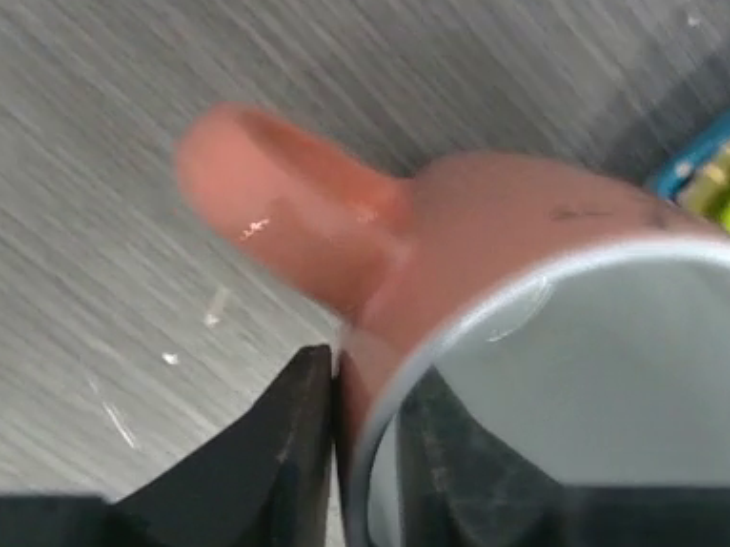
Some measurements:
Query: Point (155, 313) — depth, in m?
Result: 0.203 m
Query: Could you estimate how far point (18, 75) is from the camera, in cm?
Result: 18.0 cm
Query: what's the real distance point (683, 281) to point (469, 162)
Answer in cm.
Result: 5.5 cm
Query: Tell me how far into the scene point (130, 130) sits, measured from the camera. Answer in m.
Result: 0.189 m
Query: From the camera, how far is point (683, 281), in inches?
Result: 6.3 in
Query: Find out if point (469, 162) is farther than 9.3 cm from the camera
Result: Yes
